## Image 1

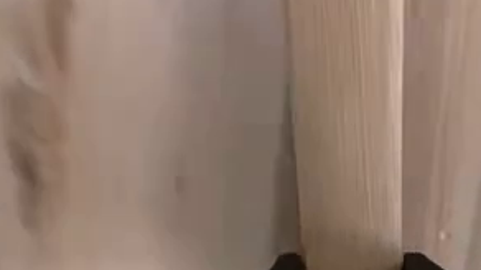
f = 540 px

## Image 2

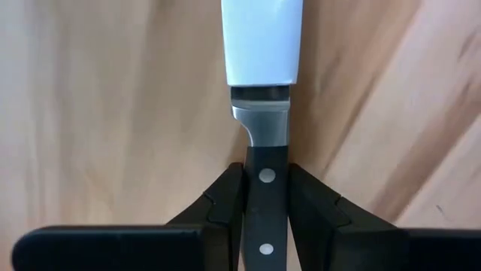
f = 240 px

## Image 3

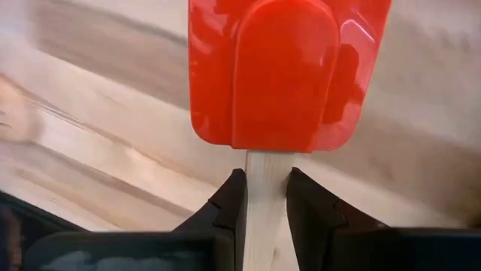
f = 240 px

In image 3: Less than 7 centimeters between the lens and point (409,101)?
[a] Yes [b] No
[b]
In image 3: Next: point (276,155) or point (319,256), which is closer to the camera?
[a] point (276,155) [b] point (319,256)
[b]
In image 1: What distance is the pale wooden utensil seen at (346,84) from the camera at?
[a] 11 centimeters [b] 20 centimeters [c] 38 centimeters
[a]
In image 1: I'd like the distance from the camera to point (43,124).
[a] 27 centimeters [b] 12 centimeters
[b]
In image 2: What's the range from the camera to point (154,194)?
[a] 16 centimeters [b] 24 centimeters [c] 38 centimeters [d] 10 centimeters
[d]
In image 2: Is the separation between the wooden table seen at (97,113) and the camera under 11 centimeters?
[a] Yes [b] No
[a]
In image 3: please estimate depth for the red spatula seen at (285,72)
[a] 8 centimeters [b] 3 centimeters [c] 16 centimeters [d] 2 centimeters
[a]
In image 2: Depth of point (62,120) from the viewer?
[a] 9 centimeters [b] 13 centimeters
[a]
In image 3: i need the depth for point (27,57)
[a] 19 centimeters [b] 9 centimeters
[a]
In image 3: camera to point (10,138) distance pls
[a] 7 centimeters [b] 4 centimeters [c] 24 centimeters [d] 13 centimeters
[c]
